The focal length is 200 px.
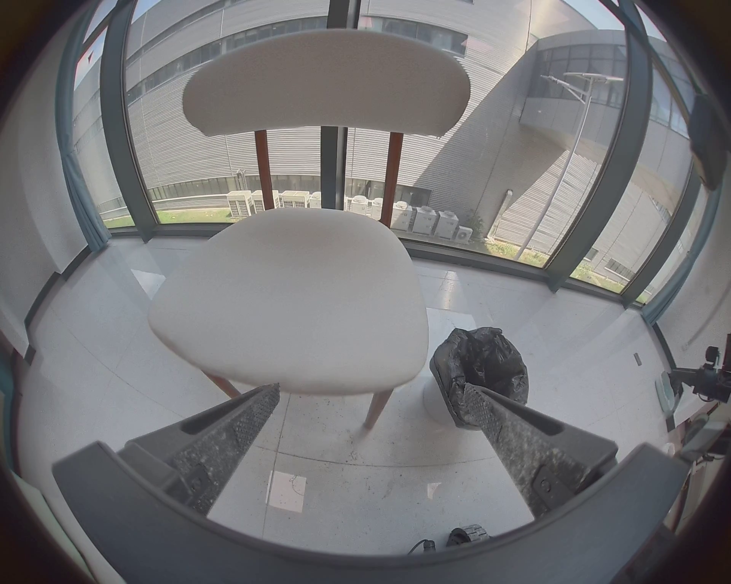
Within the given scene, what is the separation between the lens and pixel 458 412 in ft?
1.06
